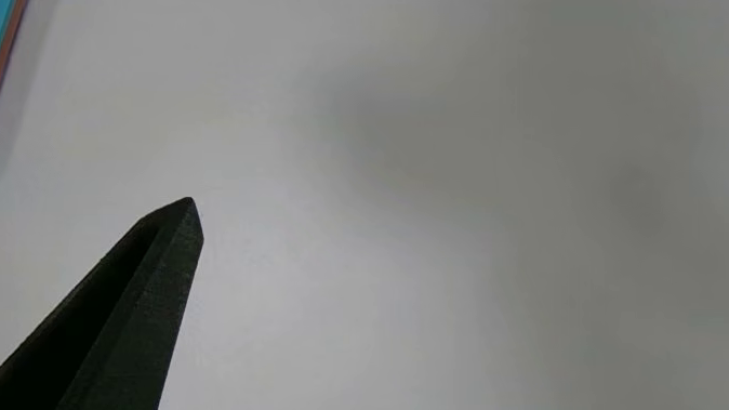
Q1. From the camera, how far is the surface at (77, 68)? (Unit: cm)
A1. 25.2 centimeters

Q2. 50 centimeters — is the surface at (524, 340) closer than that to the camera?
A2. yes

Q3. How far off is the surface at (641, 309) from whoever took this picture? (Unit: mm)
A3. 259 millimeters

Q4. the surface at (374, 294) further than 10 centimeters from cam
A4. yes

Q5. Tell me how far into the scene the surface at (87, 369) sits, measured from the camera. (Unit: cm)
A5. 9.0 centimeters

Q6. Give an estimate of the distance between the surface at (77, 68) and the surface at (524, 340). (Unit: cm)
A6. 18.6 centimeters

